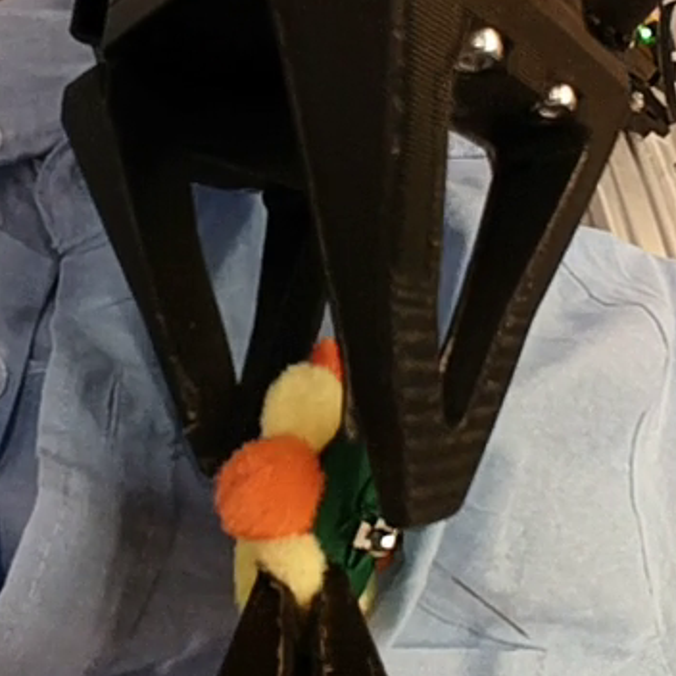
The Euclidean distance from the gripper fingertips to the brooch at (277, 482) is 23 mm.
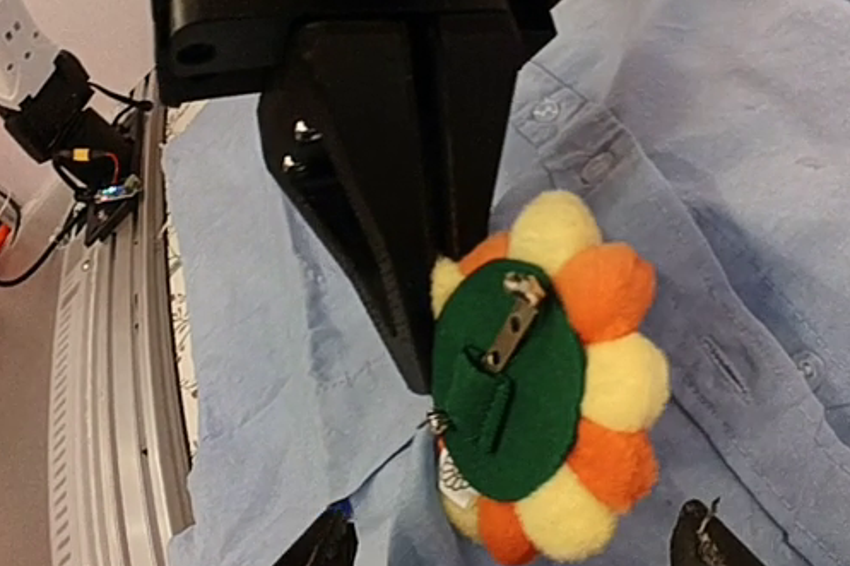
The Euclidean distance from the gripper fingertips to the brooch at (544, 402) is 28 mm.
